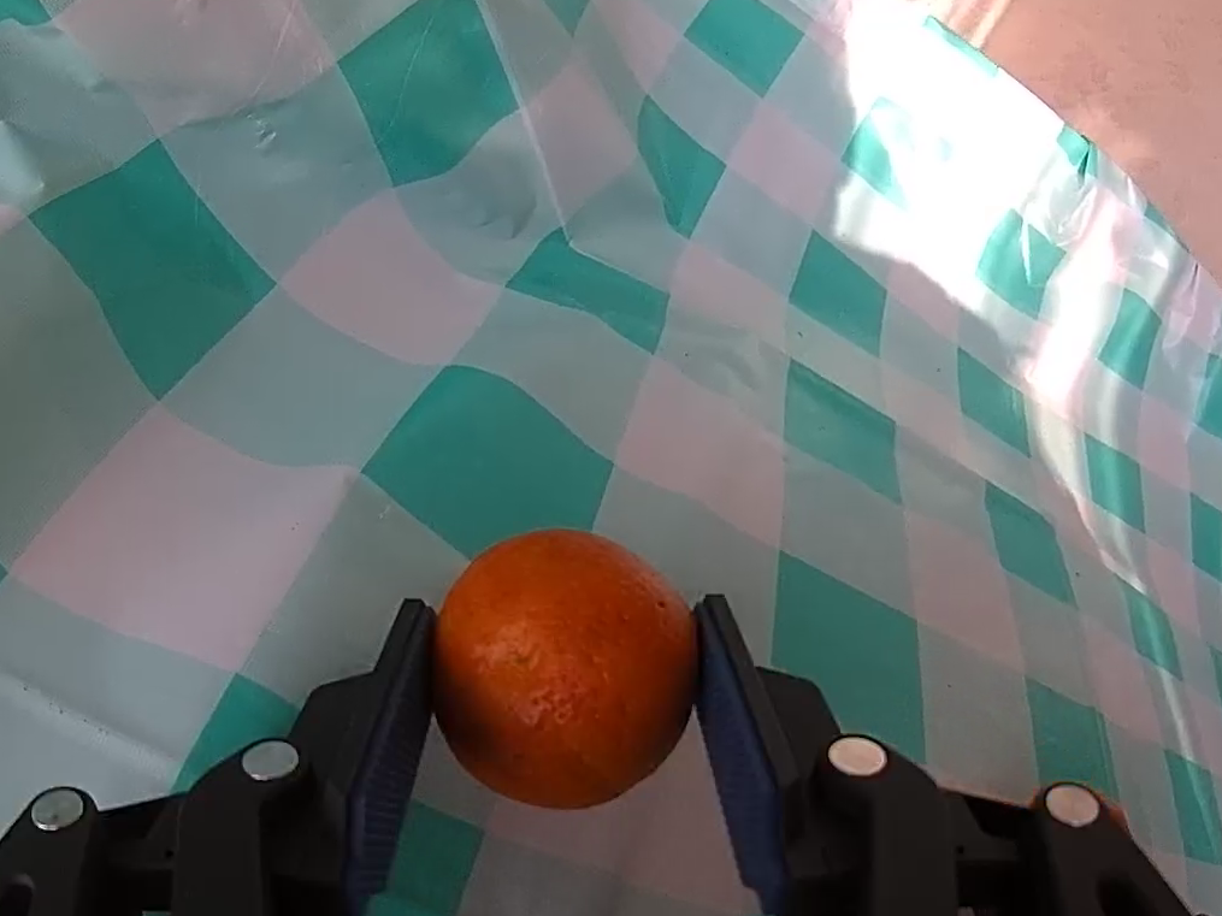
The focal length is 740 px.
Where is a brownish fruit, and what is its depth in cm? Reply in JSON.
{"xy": [567, 646], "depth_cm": 10.0}
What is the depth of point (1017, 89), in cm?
36.4
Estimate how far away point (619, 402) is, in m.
0.23
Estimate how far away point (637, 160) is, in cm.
30.6
